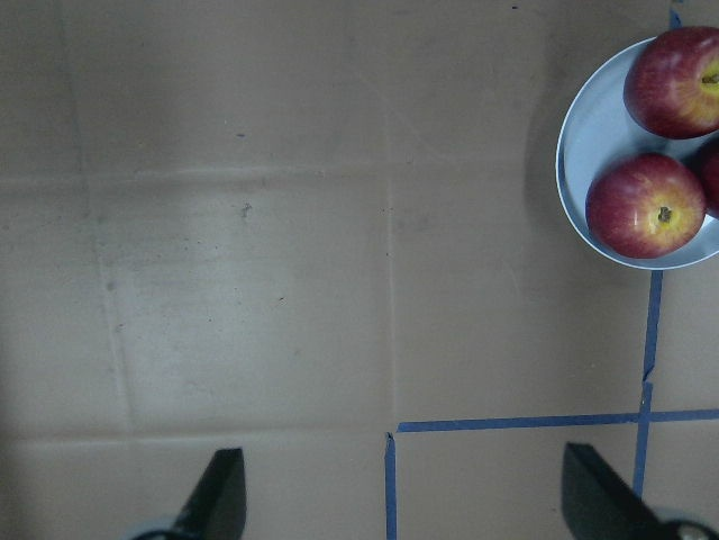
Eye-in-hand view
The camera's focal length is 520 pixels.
Tell me the distance from the viewpoint to the plate @ (584, 170). Tell me briefly.
The camera is 0.427m from the plate @ (584, 170).
Roughly how far is the surface at (429, 415) from the surface at (349, 234) in the actual scene? Tell me briefly.
About 0.182m, straight-line.
Give me the depth of the surface at (671, 201). Tell me briefly.
Roughly 0.368m from the viewpoint.
Checking: how far is the surface at (349, 234) from my camera right now? Tell me briefly.
It's roughly 0.443m from the lens.
How far back from the lens is the surface at (543, 415)? Tell me briefly.
Roughly 0.479m from the viewpoint.
For this image, determine the depth of the surface at (433, 407). Tell me briefly.
The camera is 0.477m from the surface at (433, 407).
How far is the surface at (429, 415) from where the picture was taken? Tell me briefly.
Somewhere near 0.479m.
How far from the camera would you say the surface at (506, 512) is? Tell me briefly.
Roughly 0.501m from the viewpoint.
